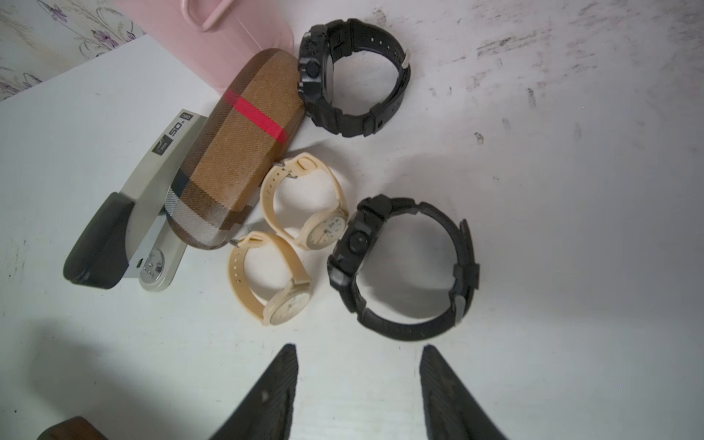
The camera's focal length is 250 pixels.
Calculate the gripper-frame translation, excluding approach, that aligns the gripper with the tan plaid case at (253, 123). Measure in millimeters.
left: 75 millimeters and up: 66 millimeters
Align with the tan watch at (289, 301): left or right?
left
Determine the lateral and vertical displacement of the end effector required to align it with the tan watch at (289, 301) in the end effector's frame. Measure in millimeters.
left: 41 millimeters and down: 25 millimeters
